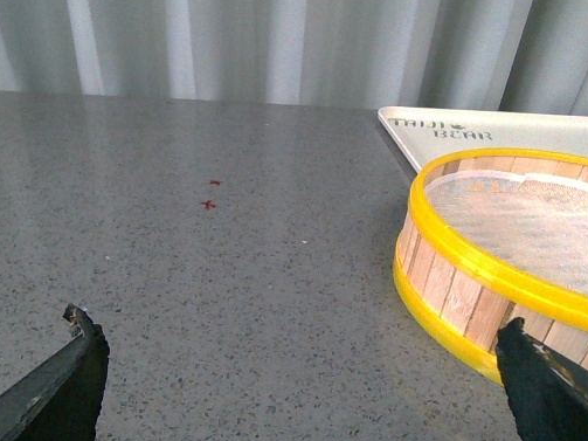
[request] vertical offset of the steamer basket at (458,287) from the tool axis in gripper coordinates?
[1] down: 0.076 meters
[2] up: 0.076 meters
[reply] [1]
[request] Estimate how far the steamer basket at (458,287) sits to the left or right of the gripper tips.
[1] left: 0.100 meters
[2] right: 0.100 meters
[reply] [2]
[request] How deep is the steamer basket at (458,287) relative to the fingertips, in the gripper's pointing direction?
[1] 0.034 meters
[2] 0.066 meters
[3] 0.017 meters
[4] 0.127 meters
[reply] [4]
